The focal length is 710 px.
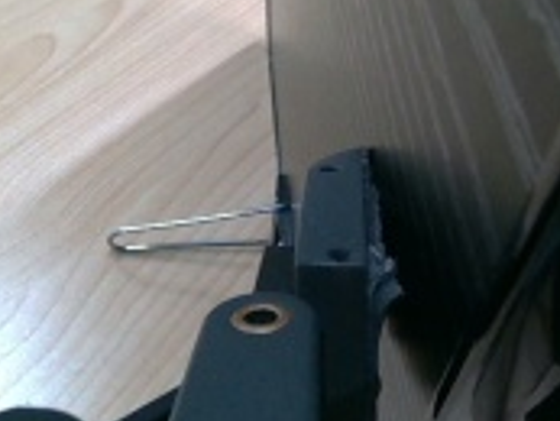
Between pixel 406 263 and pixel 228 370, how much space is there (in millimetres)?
34

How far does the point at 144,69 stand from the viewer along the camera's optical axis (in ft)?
1.176

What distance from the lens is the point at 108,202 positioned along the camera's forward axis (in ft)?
1.002

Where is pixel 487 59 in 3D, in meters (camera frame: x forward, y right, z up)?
(0.069, 0.021, 0.015)

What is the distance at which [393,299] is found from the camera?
3.67 inches

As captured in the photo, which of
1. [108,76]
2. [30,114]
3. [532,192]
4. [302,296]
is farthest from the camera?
[108,76]

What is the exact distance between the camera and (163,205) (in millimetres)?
314

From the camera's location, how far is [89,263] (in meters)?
0.286

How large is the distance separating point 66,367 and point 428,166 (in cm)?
20.7

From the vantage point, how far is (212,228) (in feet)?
1.032

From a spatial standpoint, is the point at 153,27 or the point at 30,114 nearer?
the point at 30,114

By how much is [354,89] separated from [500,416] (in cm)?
8.9

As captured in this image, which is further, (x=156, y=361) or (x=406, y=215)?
(x=156, y=361)

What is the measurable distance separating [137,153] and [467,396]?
0.871ft

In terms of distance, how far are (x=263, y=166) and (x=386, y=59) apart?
0.238m

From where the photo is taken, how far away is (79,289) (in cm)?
27.9

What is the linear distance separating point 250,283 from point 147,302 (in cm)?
4.4

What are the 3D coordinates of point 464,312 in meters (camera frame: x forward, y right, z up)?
(0.074, 0.020, -0.011)

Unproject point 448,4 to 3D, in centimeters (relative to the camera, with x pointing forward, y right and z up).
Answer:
(7.9, 2.0, 2.4)

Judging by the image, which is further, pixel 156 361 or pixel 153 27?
pixel 153 27

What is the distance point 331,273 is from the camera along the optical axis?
8.4 cm

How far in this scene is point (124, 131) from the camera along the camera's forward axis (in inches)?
13.04

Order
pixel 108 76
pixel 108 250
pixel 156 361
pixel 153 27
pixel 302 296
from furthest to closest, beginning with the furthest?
pixel 153 27 → pixel 108 76 → pixel 108 250 → pixel 156 361 → pixel 302 296
